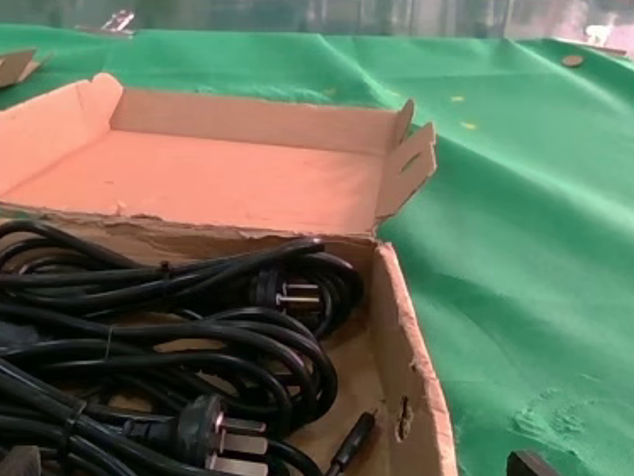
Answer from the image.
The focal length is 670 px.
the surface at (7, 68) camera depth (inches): 20.5
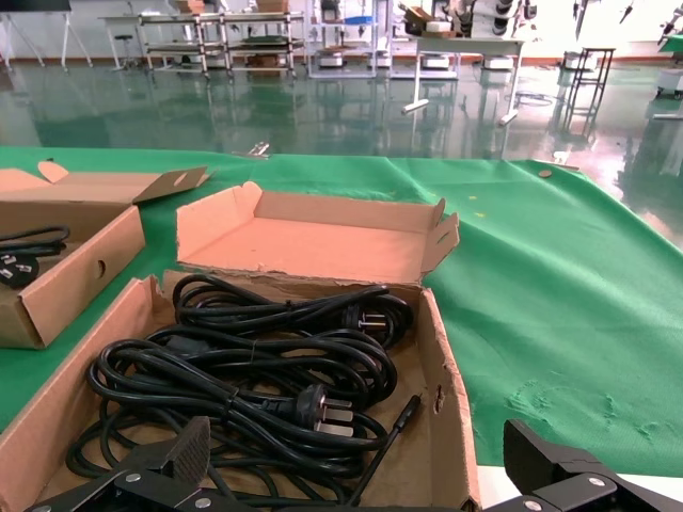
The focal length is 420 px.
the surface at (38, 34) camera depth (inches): 199.7
